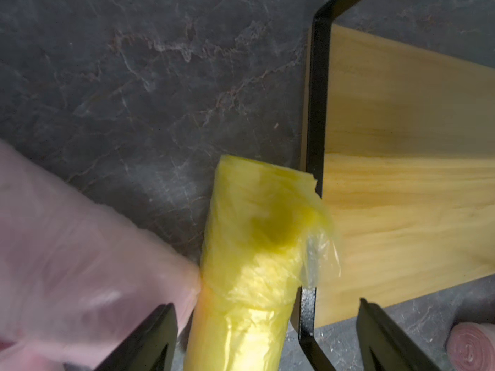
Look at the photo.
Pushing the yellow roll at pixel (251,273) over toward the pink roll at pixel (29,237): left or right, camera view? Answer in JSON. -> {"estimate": "left"}
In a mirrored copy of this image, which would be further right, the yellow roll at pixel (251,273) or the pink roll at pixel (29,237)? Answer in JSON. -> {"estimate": "the pink roll"}
